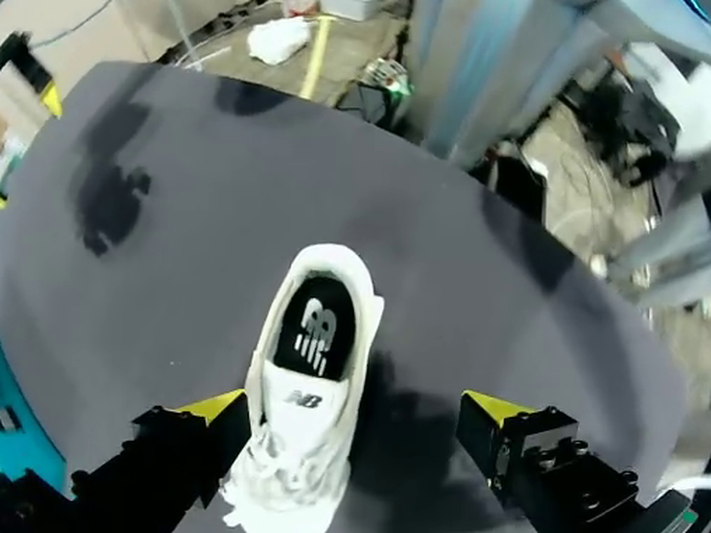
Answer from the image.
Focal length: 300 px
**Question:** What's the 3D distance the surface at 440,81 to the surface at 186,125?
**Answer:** I get 19.5 inches.

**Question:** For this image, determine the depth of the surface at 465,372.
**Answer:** I'd say 10.9 inches.

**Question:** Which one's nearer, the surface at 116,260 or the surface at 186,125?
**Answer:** The surface at 116,260 is the nearer one.

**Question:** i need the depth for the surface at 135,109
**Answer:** Close to 13.9 inches.

